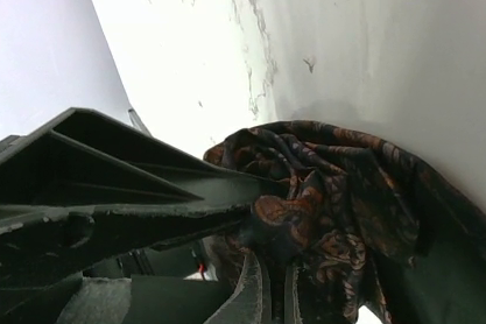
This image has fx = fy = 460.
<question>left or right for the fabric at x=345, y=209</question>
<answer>Right.</answer>
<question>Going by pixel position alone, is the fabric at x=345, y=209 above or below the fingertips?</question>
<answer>Above.</answer>
